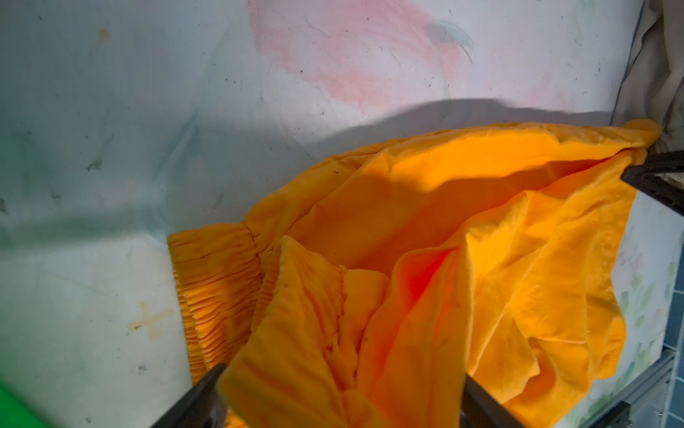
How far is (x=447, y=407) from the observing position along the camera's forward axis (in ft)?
0.267

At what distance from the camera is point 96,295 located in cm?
13.4

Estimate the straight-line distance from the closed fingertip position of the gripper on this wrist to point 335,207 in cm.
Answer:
9.2

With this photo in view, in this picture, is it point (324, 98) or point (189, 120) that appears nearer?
point (189, 120)

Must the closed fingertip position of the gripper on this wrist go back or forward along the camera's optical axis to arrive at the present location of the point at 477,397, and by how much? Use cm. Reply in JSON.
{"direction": "back", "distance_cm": 2.2}

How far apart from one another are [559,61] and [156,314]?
0.417 m

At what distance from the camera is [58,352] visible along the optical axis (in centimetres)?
13.2

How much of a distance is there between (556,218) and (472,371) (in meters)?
0.165

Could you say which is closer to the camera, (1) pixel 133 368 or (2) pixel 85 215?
(2) pixel 85 215

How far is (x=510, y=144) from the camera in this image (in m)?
0.196

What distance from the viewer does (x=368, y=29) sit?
16.8 cm

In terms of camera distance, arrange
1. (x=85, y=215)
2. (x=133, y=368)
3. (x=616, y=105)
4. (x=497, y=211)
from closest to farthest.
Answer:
(x=85, y=215) < (x=133, y=368) < (x=497, y=211) < (x=616, y=105)

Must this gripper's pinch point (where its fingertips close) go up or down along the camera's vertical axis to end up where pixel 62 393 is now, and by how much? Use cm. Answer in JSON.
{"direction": "down", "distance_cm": 3.5}

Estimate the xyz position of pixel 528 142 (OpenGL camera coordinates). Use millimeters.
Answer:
(162, 69, -199)

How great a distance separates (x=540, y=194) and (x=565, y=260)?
102 millimetres

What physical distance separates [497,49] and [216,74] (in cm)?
23.9

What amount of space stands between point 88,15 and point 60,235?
0.332 ft

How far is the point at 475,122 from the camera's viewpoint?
22.0 cm

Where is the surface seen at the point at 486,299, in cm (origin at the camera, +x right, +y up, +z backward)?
(12.4, -5.2, -19.4)

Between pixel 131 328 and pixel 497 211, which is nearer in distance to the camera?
pixel 131 328

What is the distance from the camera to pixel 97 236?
130 millimetres

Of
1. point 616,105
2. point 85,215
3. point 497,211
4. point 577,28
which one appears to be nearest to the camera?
point 85,215

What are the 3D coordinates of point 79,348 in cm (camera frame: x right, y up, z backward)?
(-14.4, -6.2, -13.5)

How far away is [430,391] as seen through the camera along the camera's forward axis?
8.3cm

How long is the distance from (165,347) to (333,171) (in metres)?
0.149

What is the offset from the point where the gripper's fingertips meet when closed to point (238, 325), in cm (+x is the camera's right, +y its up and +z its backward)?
(-5.4, 0.1, -4.3)

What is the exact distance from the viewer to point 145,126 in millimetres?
130
